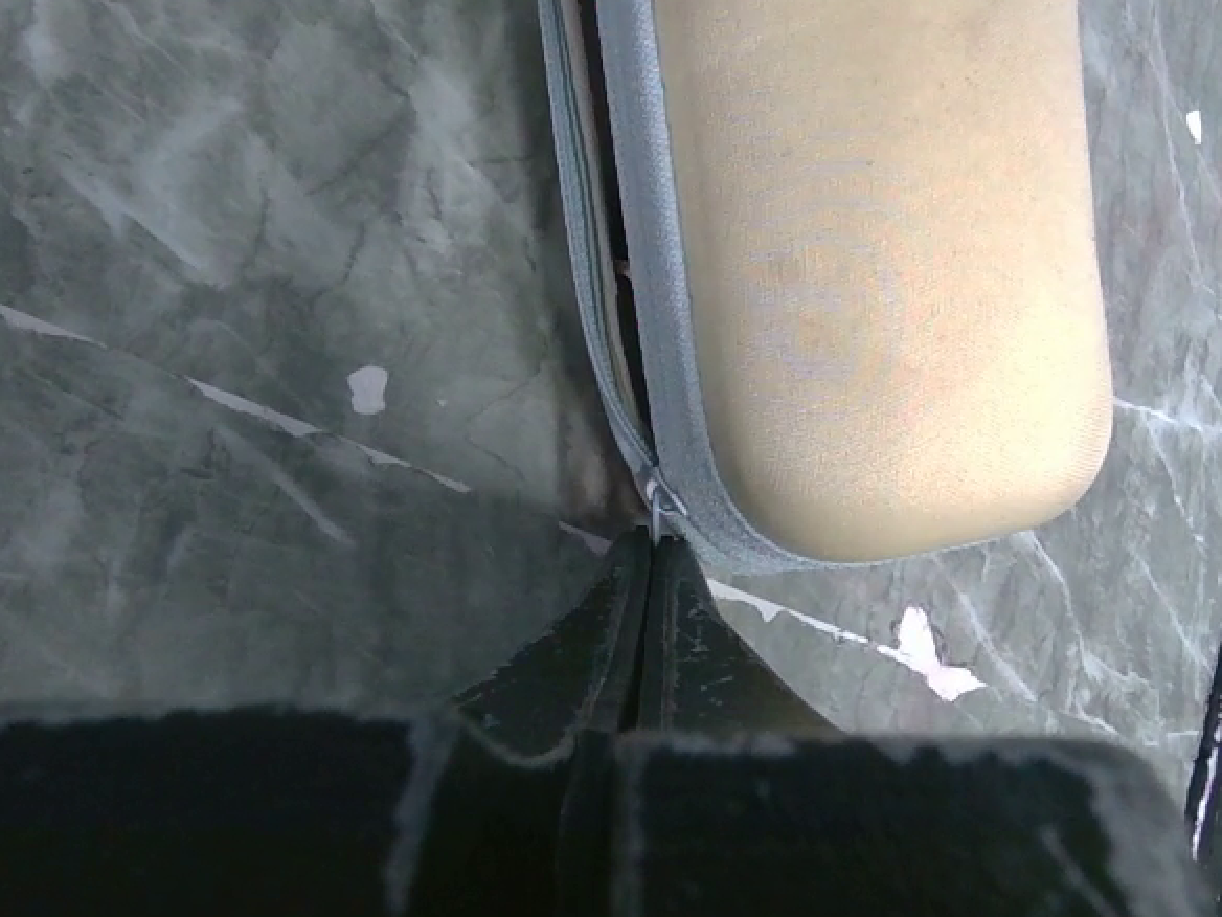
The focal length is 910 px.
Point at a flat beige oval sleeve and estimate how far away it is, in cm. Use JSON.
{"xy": [871, 256], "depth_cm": 11.7}
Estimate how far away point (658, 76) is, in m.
0.116
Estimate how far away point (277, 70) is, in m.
0.126
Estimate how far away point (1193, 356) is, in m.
0.259
